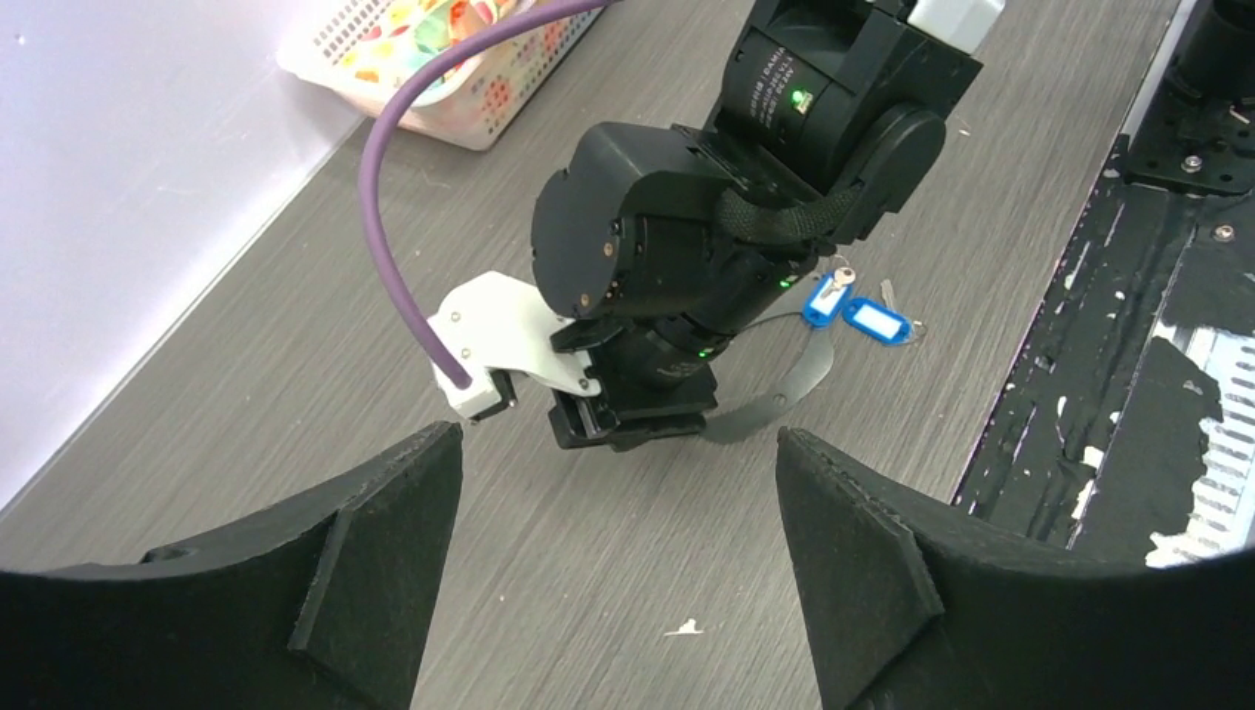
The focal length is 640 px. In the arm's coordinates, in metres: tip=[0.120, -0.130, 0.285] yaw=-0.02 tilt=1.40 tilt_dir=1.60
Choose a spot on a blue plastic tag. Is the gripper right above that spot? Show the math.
Blue plastic tag: pixel (865, 314)
Where the gripper would land: (753, 611)
Error right in the image ≈ 0.098 m
Error up in the image ≈ 0.189 m
Image right, in the arm's axes = (cos(yaw), sin(yaw)) = (cos(-0.02), sin(-0.02)) = (1.000, -0.020)
Image up, in the arm's axes = (-sin(yaw), cos(yaw)) = (0.020, 1.000)
Move = error right × image right + error up × image up = 0.098 × (1.000, -0.020) + 0.189 × (0.020, 1.000) = (0.102, 0.187) m
Target = tip + move = (0.120, -0.130) + (0.102, 0.187) = (0.222, 0.057) m
Length of the move = √(0.102² + 0.187²) = 0.213 m
Lined up (within 0.02 m)? 0.213 ≥ 0.02, so no
